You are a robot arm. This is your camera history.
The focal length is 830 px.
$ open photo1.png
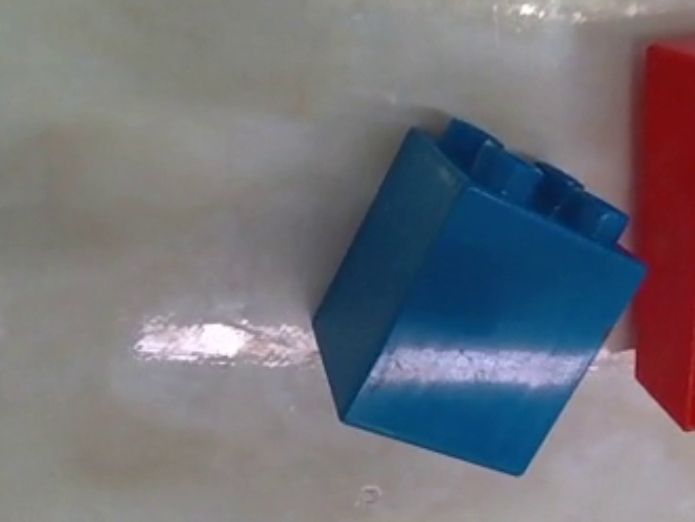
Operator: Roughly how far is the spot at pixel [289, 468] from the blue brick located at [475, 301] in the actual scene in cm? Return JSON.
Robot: {"result_cm": 6.0}
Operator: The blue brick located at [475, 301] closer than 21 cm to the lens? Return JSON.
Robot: {"result": true}
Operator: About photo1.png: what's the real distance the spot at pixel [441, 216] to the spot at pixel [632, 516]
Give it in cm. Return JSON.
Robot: {"result_cm": 10.3}
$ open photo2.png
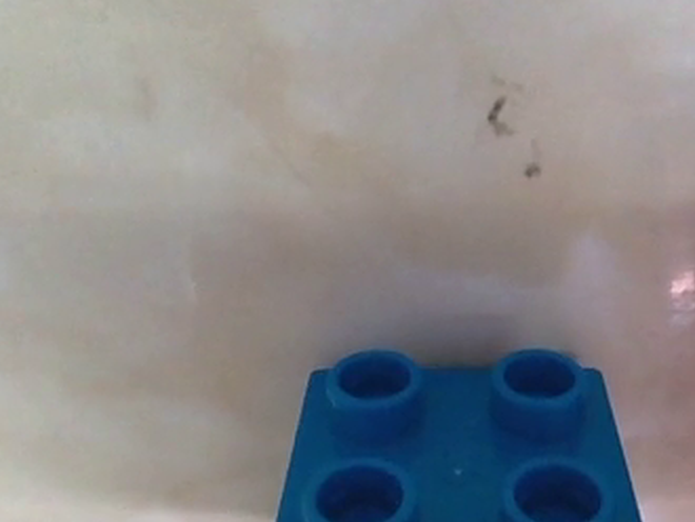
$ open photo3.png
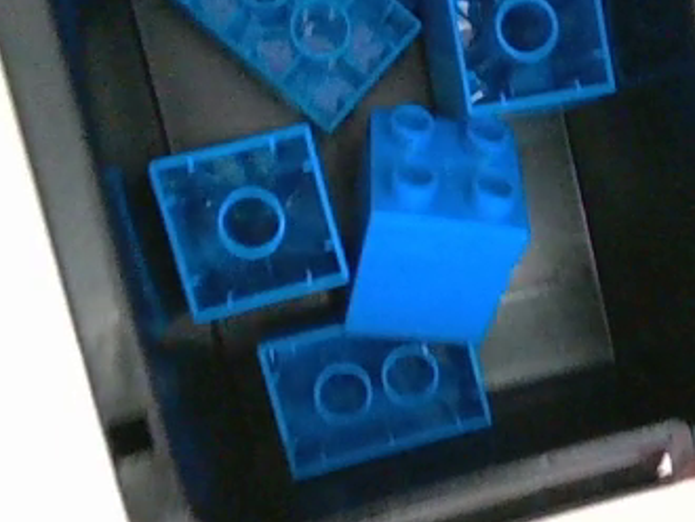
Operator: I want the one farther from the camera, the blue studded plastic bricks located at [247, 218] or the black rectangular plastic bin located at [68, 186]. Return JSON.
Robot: {"result": "blue studded plastic bricks"}
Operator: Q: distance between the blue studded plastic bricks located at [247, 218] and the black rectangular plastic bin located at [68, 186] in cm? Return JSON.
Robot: {"result_cm": 4.5}
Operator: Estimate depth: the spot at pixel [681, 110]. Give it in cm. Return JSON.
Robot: {"result_cm": 14.9}
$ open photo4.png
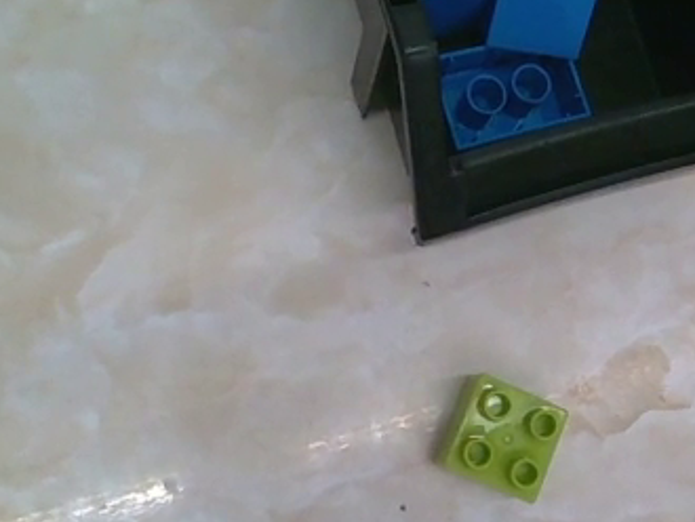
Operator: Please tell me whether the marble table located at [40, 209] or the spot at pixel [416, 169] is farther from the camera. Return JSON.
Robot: {"result": "marble table located at [40, 209]"}
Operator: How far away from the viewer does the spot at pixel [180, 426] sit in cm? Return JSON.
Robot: {"result_cm": 26.5}
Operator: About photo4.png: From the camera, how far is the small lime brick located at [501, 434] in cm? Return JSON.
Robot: {"result_cm": 25.3}
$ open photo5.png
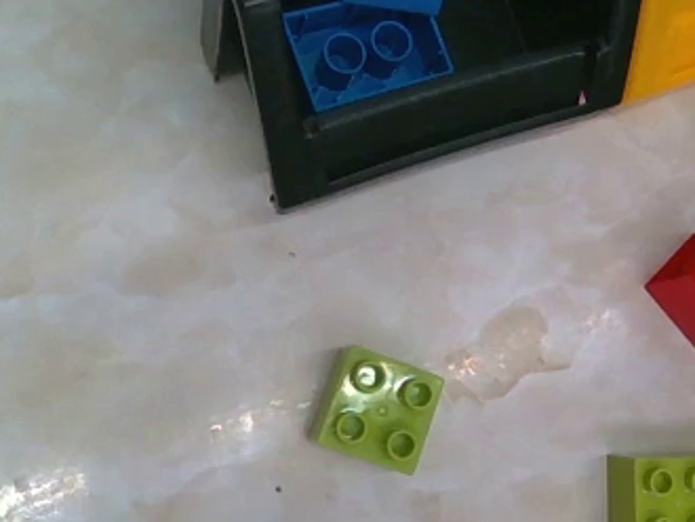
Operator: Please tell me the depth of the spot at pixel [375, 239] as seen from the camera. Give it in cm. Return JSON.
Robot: {"result_cm": 27.8}
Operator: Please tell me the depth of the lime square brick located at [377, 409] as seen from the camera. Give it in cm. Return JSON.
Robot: {"result_cm": 25.0}
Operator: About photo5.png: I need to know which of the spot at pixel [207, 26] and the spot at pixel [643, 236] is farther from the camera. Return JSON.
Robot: {"result": "spot at pixel [643, 236]"}
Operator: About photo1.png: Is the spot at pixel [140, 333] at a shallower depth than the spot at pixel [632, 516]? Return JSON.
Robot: {"result": true}
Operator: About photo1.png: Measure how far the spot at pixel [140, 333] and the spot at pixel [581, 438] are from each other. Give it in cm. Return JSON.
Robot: {"result_cm": 8.8}
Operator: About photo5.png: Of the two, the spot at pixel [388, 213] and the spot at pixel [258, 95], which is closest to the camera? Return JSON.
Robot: {"result": "spot at pixel [258, 95]"}
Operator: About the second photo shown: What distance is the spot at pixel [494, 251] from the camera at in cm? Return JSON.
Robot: {"result_cm": 8.4}
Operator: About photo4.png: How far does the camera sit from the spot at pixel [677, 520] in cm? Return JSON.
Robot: {"result_cm": 27.2}
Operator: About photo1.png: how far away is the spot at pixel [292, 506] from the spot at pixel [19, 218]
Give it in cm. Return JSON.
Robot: {"result_cm": 7.1}
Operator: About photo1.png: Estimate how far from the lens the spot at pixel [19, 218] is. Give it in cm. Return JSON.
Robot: {"result_cm": 13.0}
